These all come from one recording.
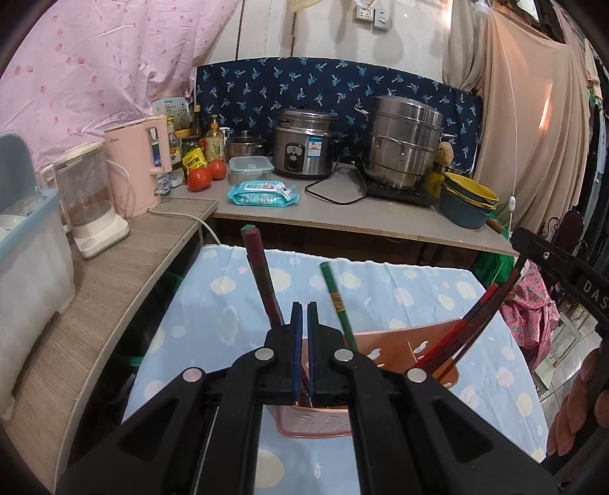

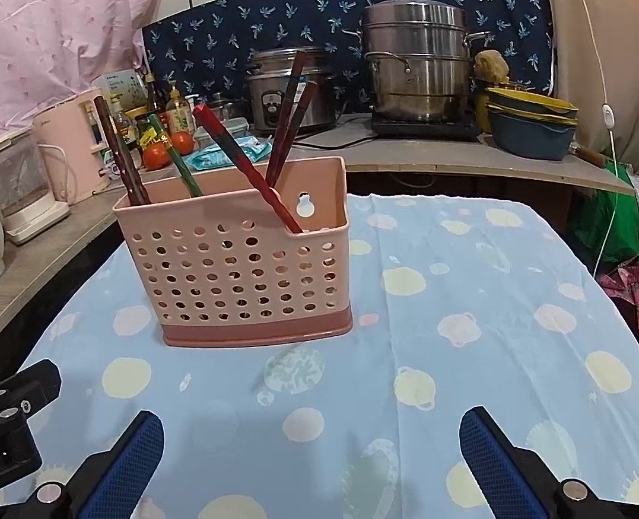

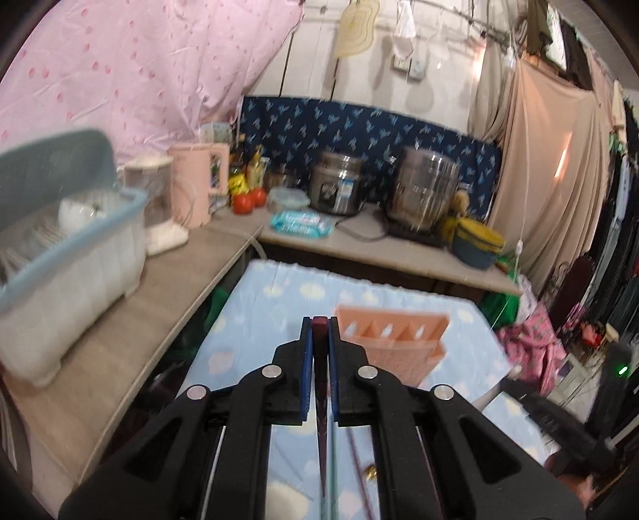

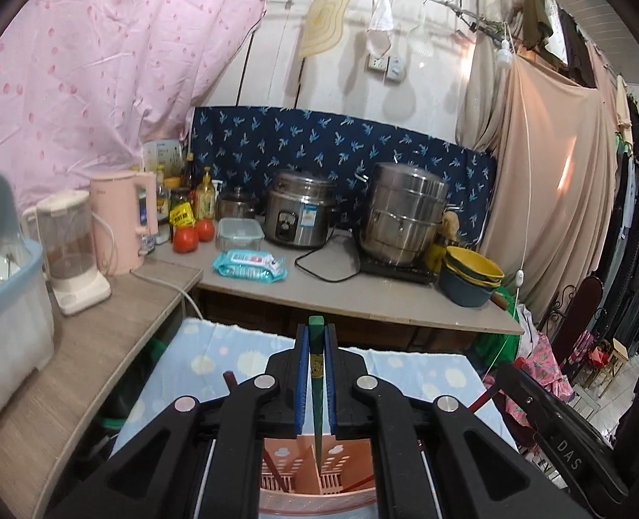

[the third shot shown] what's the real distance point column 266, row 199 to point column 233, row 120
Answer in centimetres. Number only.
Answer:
57.7
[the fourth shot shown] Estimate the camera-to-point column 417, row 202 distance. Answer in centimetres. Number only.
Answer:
75.8
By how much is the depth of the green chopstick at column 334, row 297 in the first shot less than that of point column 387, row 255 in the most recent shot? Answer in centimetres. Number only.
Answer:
69.3
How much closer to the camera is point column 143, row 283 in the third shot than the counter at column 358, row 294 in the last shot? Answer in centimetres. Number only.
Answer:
32.2
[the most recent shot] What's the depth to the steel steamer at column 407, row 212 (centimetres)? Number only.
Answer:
77.4
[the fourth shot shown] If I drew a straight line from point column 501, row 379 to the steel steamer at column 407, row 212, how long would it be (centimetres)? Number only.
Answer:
69.1
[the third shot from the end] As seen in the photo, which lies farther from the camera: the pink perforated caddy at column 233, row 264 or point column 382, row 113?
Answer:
point column 382, row 113
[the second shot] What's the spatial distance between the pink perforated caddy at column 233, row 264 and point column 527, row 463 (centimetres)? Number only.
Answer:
25.1
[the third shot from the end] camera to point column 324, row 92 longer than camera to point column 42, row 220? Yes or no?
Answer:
Yes.
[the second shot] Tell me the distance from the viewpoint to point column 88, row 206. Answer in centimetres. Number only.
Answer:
65.2
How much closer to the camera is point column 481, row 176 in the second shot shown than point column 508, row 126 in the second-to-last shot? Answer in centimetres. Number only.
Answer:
12.5
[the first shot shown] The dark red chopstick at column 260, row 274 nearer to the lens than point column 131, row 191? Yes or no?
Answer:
Yes.
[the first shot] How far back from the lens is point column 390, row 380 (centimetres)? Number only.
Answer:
6.9
